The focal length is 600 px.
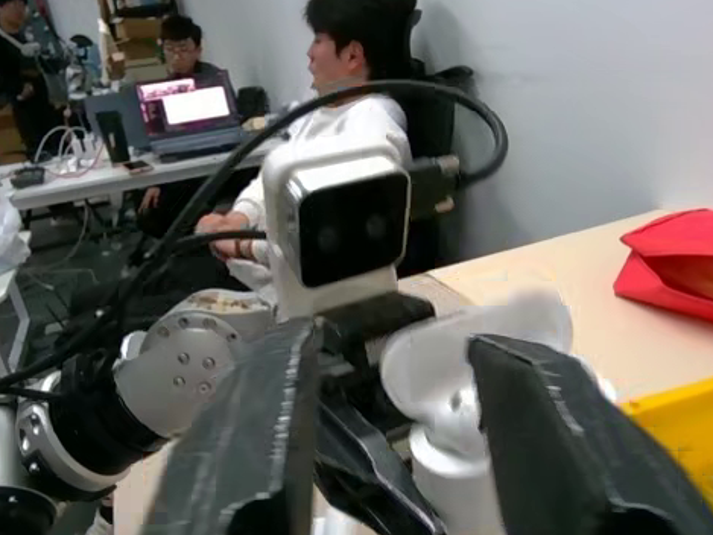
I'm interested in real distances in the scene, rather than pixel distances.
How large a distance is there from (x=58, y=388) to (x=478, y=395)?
0.880ft

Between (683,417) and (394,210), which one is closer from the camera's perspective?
(394,210)

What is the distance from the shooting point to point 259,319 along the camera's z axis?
0.281 metres

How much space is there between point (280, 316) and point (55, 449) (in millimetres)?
150

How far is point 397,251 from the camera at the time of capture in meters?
0.222

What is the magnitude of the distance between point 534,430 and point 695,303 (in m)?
0.593

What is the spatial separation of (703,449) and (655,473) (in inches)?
15.04

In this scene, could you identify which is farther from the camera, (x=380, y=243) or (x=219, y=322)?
(x=219, y=322)

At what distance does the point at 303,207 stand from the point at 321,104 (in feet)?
0.247

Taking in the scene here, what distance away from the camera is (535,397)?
73 mm

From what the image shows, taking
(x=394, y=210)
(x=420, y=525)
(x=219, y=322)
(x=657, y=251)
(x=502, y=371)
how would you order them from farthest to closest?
(x=657, y=251) > (x=219, y=322) > (x=394, y=210) > (x=420, y=525) > (x=502, y=371)

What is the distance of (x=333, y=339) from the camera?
203mm

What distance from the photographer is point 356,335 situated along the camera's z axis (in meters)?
0.206

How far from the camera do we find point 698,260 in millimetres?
606

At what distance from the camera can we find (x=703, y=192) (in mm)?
844

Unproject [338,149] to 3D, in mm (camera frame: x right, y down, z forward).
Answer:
(-6, -41, 212)

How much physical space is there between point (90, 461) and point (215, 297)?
0.108m

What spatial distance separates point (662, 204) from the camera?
36.04 inches

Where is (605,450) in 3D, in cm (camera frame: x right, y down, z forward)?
(2.7, 2.0, 6.4)

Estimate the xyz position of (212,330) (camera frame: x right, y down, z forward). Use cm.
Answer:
(-6.6, 2.9, 27.5)

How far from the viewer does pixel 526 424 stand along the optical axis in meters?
0.075

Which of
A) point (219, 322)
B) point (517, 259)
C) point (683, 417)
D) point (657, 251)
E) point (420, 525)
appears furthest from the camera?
point (517, 259)

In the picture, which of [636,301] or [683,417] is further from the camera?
[636,301]
